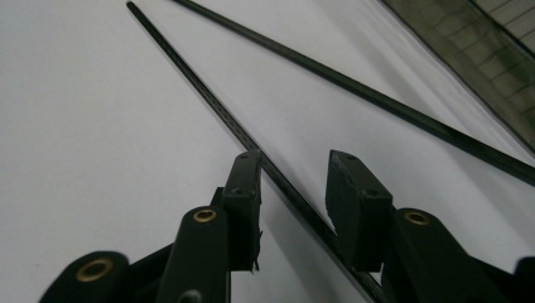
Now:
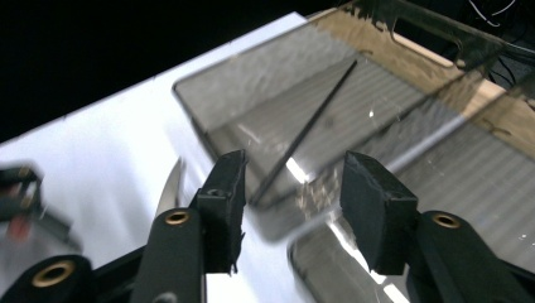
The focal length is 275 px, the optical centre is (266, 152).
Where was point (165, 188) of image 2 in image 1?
out of view
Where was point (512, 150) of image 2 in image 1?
out of view
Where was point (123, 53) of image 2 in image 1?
out of view
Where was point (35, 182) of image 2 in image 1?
out of view
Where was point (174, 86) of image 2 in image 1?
out of view
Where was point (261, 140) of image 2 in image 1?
out of view
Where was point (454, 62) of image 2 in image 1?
out of view
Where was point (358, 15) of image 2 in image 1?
out of view
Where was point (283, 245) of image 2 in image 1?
out of view
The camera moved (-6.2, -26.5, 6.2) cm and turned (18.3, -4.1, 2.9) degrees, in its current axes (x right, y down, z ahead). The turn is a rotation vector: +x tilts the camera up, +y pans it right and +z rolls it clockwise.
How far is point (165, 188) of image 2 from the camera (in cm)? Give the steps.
Same point in image 1: out of view, so can't triangulate
Depth ~ 27.2 cm
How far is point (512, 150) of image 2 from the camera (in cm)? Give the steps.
Same point in image 1: out of view, so can't triangulate
Depth ~ 25.4 cm
